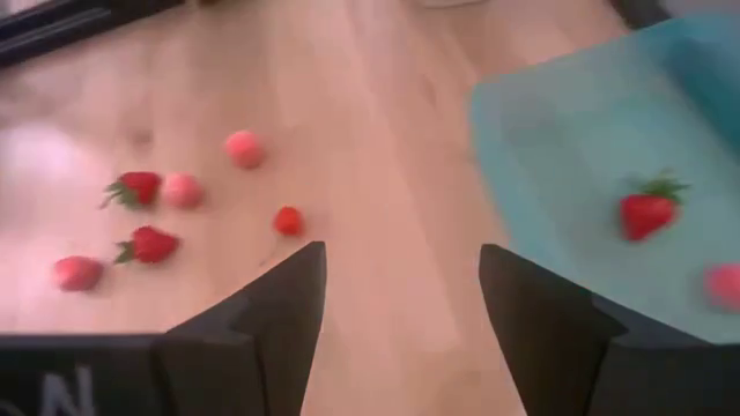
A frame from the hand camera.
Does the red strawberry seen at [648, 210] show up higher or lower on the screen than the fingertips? In the frame, the red strawberry seen at [648, 210] appears higher than the fingertips.
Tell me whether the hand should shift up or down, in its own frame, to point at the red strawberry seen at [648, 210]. Move down.
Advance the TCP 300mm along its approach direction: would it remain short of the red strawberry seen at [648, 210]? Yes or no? No.
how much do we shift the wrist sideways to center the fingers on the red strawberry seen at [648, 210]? Looks like 181mm right.
